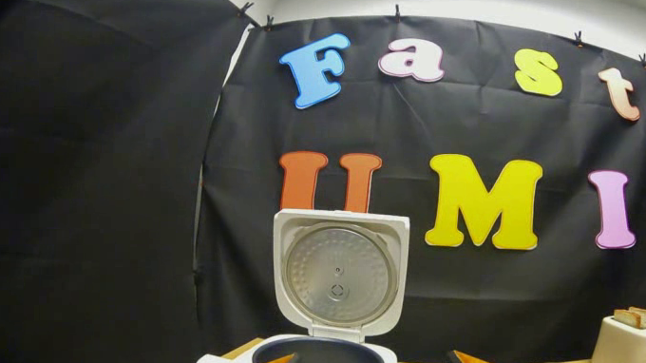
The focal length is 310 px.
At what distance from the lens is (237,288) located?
854 millimetres

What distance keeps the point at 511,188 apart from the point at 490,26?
0.702m

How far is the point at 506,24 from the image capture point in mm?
895

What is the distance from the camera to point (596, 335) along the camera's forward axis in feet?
1.627

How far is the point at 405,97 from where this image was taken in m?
0.879

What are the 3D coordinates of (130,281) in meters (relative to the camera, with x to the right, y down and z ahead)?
(-0.545, 0.269, 0.668)

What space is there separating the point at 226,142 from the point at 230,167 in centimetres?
10.2

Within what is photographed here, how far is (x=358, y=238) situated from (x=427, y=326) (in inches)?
17.96

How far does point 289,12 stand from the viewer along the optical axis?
1197 mm

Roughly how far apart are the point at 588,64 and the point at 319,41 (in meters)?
0.995

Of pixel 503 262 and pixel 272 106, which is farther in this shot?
pixel 272 106

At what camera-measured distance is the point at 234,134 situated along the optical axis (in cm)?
96.6

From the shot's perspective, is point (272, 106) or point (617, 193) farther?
point (272, 106)

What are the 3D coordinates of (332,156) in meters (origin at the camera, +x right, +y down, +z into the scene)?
(0.025, -0.085, 0.897)

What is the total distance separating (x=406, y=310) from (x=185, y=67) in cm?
106.0

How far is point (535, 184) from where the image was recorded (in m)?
0.700

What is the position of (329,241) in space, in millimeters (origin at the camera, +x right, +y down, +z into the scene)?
(8, 107, 471)

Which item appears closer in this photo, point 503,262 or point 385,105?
point 503,262

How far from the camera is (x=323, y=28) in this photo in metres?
1.039

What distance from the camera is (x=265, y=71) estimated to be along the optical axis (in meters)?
1.036

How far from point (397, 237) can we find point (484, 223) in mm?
434
